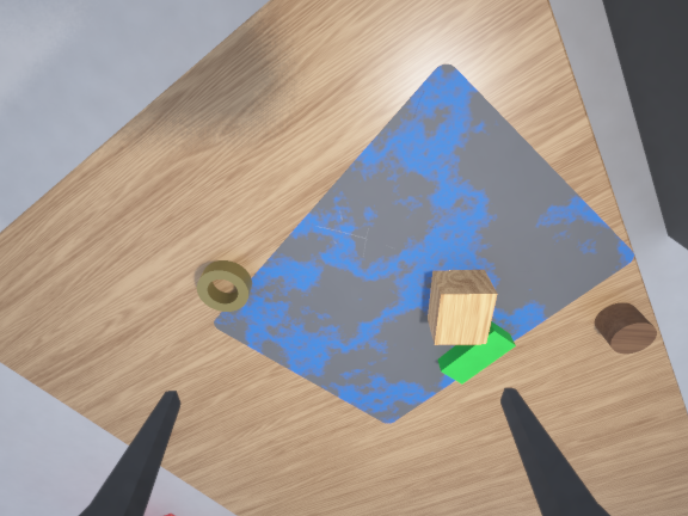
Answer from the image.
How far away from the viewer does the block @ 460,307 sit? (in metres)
0.398 m.
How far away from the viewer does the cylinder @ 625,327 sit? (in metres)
0.424 m.
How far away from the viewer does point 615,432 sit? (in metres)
0.572 m.
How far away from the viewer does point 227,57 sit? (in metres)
0.315 m.
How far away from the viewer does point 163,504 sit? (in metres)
2.014 m.
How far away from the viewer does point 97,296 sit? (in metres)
0.442 m.
